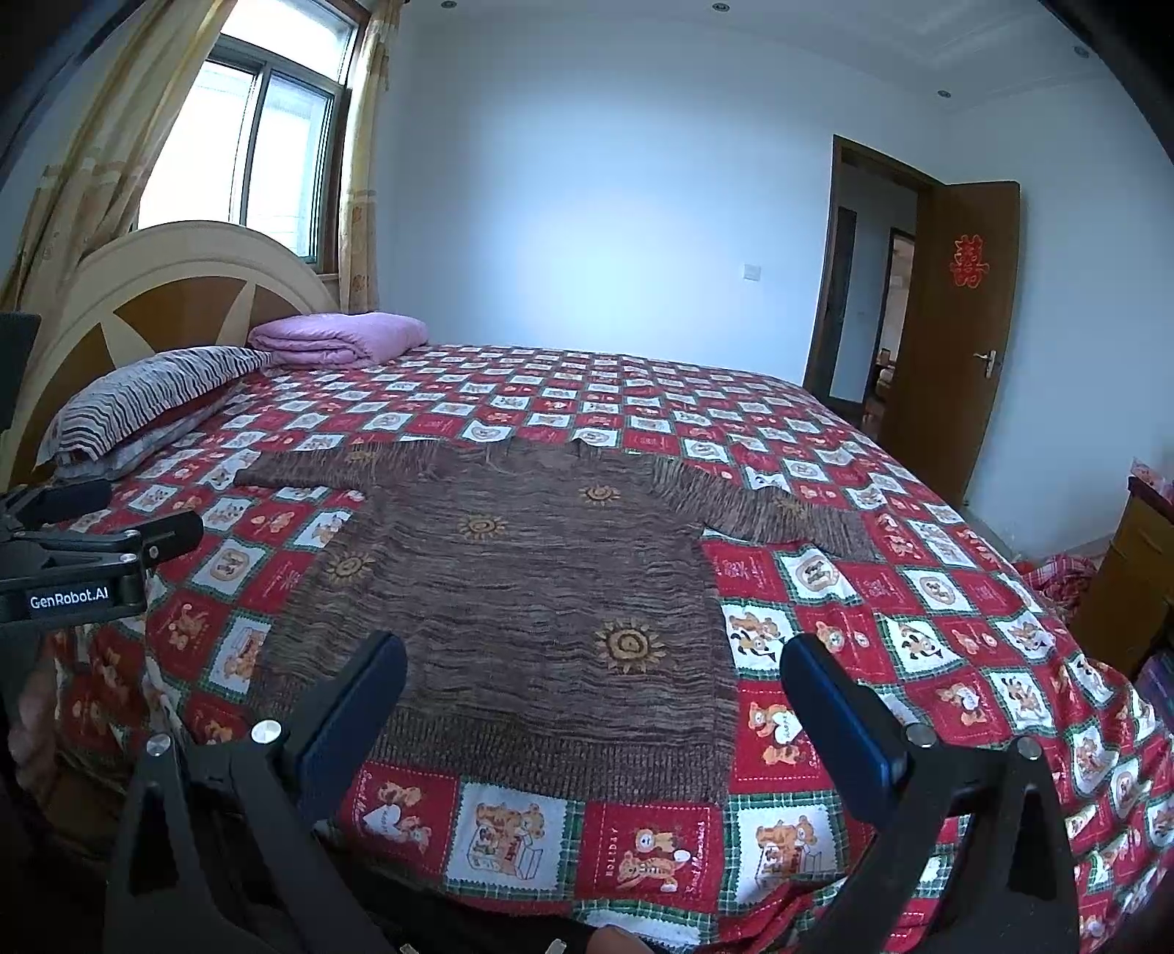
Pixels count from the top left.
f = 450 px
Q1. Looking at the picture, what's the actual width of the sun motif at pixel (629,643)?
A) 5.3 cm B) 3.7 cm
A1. A)

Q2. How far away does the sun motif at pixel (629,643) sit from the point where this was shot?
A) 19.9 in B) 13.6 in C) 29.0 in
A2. B)

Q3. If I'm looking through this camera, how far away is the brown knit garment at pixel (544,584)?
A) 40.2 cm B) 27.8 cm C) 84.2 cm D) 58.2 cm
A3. A)

